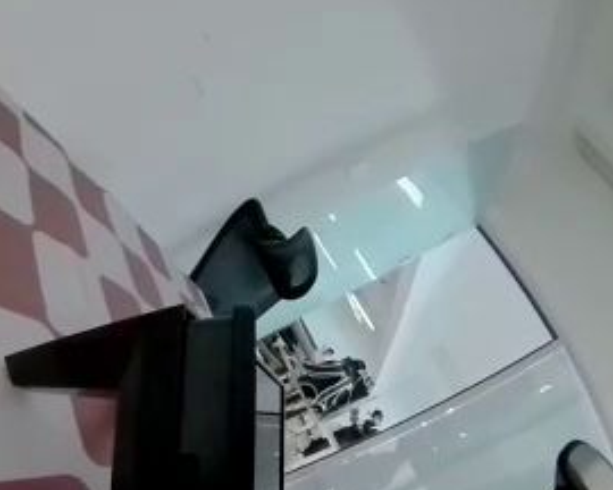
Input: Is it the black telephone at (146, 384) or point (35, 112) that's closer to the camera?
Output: Going with the black telephone at (146, 384).
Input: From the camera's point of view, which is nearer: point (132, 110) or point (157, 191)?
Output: Point (132, 110) is closer to the camera.
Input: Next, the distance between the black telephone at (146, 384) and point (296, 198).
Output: ~140.1 centimetres
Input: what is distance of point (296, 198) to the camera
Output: Its depth is about 147.2 centimetres.
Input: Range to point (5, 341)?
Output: It's 11.4 centimetres away.
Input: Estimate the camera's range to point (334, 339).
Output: It's about 311.9 centimetres away.
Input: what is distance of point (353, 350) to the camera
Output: Point (353, 350) sits about 300.0 centimetres away.
